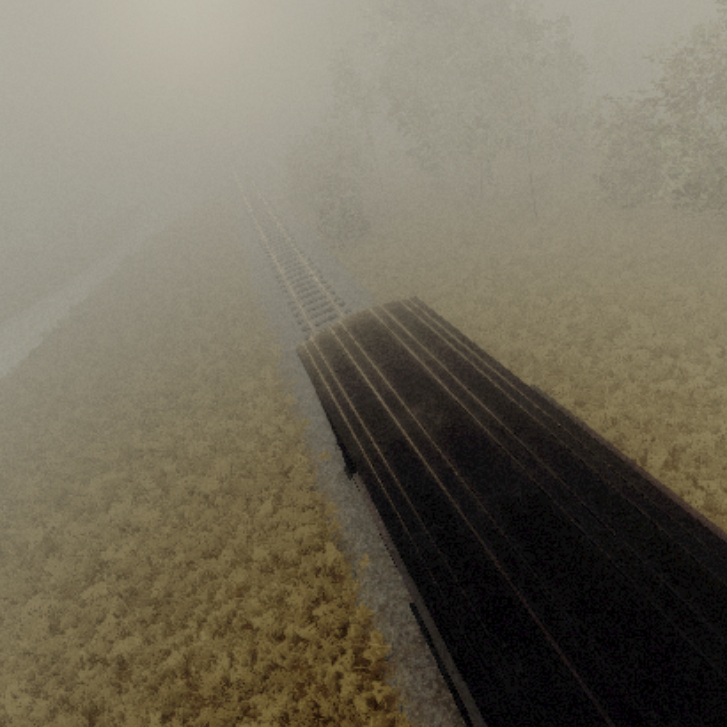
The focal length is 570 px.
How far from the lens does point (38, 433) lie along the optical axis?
2768 centimetres

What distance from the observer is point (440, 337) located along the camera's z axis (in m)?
12.6

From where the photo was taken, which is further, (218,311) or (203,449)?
(218,311)

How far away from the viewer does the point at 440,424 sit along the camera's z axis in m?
9.90

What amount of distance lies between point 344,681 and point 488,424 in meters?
6.83

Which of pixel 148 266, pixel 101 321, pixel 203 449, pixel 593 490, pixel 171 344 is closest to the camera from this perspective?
pixel 593 490

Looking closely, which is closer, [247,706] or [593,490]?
[593,490]

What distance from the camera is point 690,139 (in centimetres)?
1979

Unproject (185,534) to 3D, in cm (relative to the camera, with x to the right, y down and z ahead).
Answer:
(-524, 497, 1776)

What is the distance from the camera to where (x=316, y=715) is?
1267 cm

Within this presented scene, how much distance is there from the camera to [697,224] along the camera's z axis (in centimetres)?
2397

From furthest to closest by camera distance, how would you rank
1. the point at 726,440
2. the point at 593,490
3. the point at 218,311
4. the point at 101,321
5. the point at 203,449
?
the point at 101,321 > the point at 218,311 > the point at 203,449 > the point at 726,440 > the point at 593,490

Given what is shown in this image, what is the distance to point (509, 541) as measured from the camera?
7.47 meters

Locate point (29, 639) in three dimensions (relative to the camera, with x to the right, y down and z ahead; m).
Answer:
(-9.09, 7.42, 16.90)

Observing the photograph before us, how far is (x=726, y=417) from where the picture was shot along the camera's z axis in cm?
1487

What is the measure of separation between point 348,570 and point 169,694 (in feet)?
15.3

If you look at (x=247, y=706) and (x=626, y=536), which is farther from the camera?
(x=247, y=706)
